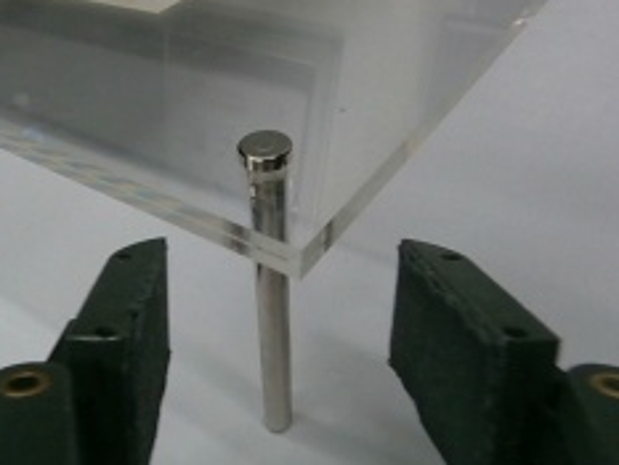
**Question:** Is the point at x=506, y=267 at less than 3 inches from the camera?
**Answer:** no

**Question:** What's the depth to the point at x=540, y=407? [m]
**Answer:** 0.069 meters

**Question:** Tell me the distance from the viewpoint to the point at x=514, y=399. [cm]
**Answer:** 6.9 centimeters

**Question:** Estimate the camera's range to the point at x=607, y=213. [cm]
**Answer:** 14.6 centimeters

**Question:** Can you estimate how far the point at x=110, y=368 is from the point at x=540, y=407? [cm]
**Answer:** 5.1 centimeters

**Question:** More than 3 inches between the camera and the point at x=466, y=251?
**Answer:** yes

